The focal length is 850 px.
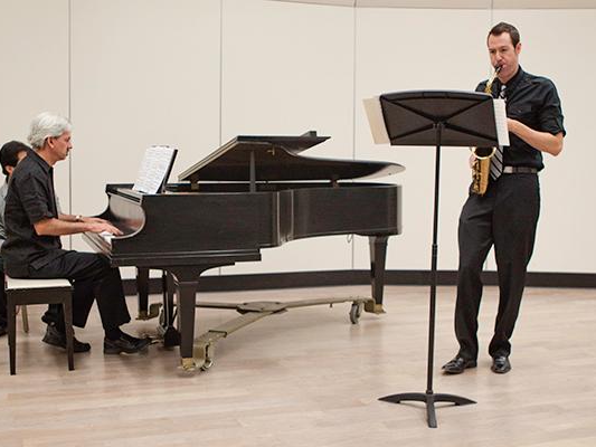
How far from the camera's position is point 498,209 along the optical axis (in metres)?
4.18

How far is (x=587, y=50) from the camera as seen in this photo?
7.01 m

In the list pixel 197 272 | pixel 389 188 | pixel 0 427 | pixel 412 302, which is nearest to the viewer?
pixel 0 427

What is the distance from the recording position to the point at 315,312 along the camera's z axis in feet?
19.5

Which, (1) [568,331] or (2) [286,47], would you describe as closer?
(1) [568,331]

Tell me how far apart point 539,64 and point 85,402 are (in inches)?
191

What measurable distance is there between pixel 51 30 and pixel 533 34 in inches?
150

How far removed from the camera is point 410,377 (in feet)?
14.0

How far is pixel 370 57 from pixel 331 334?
278 cm

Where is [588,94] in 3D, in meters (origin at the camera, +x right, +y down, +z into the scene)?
(2.39, -1.06, 7.03)

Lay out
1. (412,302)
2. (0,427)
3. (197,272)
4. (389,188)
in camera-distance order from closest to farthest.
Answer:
(0,427) < (197,272) < (389,188) < (412,302)

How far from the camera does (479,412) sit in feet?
12.1

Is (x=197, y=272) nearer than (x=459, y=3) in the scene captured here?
Yes

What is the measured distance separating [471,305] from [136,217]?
175cm

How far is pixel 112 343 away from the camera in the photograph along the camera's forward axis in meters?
4.68

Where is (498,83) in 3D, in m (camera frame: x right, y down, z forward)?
(0.99, -0.69, 4.20)

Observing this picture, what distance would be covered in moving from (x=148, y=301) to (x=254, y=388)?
1.88m

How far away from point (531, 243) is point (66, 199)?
140 inches

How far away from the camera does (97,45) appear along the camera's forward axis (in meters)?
6.31

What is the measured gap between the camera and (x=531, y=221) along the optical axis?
4.20m

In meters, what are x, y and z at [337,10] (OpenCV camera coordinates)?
(0.32, -1.74, 6.97)

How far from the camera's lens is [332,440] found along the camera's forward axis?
10.9 feet

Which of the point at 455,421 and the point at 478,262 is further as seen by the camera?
the point at 478,262
